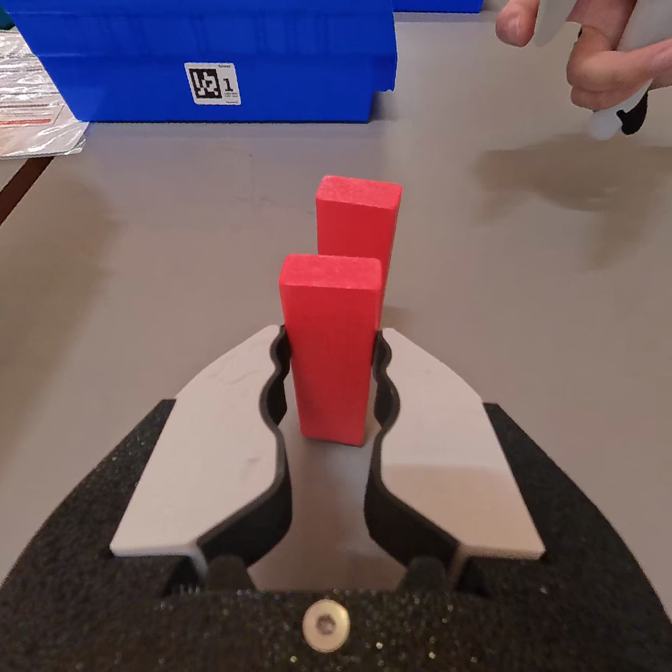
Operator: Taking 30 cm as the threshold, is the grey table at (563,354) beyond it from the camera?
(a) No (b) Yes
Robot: a
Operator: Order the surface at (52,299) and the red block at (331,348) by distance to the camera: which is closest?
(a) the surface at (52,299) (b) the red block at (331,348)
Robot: b
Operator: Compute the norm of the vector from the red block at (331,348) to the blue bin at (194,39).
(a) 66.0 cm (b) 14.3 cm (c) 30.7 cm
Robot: c
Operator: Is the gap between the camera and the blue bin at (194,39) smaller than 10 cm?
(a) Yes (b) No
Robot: b
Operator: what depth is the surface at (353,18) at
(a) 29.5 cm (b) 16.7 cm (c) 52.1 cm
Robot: a
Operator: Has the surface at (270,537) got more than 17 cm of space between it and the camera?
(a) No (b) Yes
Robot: a
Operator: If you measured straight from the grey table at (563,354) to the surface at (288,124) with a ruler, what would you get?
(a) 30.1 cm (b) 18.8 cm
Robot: a
